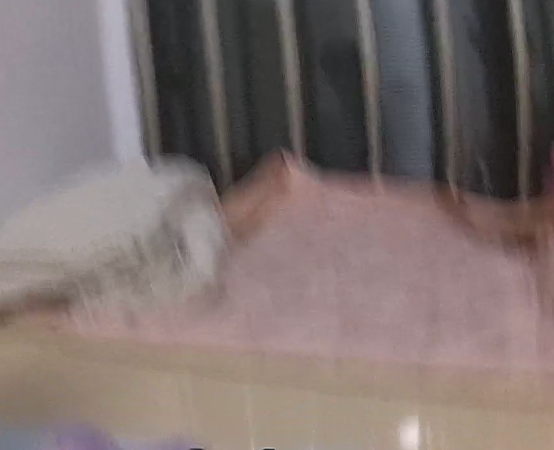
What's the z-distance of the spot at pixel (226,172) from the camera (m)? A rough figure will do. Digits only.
0.89
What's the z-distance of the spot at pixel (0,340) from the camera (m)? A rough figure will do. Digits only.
0.40
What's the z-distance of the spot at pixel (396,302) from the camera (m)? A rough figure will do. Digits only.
0.41
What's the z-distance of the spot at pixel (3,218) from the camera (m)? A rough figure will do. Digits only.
0.67
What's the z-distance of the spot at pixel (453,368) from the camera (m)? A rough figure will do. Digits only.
0.29
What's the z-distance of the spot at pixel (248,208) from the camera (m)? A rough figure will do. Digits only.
0.80
